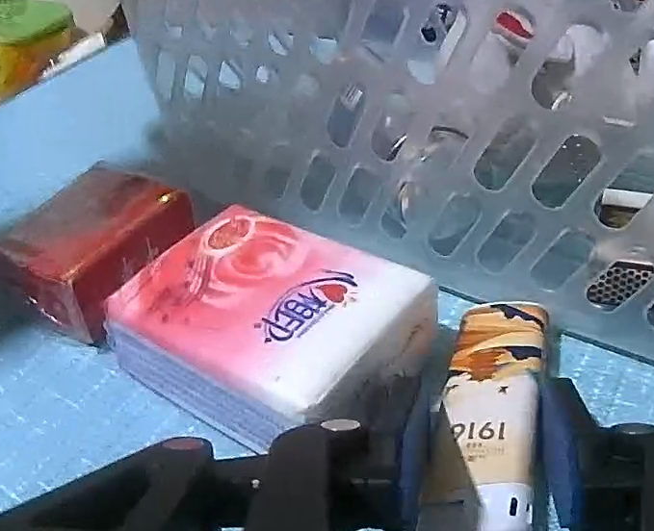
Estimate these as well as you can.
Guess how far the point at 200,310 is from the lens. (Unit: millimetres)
166 millimetres
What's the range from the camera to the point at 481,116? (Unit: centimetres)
16.1 centimetres
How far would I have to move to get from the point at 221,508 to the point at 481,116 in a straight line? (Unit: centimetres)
10.8 centimetres
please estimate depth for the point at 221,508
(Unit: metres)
0.094 metres
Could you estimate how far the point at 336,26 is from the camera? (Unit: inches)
6.8 inches
